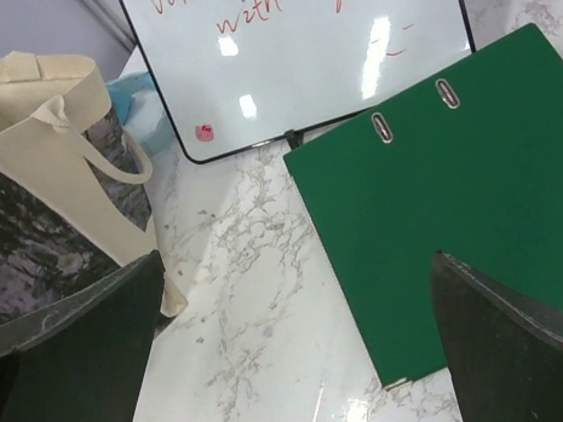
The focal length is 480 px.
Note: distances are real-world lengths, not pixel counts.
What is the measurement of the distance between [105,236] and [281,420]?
283 millimetres

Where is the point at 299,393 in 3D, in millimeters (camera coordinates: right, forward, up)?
(20, 501, -192)

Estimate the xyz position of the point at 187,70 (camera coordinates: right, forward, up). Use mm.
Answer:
(-130, 653, 194)

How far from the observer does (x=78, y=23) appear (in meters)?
0.928

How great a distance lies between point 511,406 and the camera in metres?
0.092

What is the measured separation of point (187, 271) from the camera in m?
0.644

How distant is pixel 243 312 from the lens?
0.576m

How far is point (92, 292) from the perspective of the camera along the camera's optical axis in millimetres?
112

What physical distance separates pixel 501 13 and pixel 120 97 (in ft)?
2.050

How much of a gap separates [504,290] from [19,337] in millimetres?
101

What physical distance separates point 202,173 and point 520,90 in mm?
444

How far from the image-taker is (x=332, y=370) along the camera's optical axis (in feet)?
1.629

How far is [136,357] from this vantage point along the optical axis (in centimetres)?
12.8

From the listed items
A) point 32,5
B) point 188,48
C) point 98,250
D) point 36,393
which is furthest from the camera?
point 32,5

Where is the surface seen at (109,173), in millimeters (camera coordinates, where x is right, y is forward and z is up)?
(-199, 556, 44)

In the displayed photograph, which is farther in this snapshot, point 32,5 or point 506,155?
point 32,5

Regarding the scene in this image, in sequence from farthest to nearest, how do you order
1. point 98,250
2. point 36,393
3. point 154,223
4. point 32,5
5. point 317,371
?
1. point 32,5
2. point 154,223
3. point 98,250
4. point 317,371
5. point 36,393

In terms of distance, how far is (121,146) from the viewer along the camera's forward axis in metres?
0.602

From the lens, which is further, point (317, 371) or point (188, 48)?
point (188, 48)

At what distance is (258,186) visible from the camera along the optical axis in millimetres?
658

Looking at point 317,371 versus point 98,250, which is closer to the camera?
point 317,371

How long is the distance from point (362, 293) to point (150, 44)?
0.442 m

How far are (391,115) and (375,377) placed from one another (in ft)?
0.923
